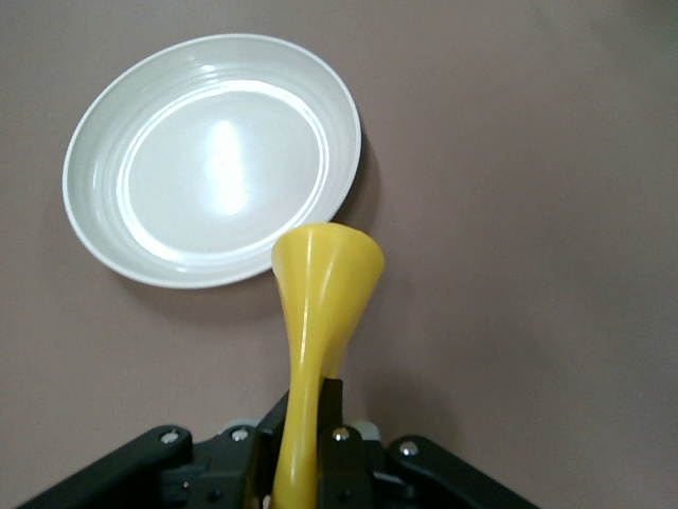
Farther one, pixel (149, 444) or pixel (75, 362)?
pixel (75, 362)
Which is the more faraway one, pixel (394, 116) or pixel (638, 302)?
pixel (394, 116)
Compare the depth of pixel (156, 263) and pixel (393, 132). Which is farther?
pixel (393, 132)
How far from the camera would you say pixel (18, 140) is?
32.5 centimeters
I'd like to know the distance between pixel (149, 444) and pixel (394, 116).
26.2 centimeters
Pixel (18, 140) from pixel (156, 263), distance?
18.6 centimeters
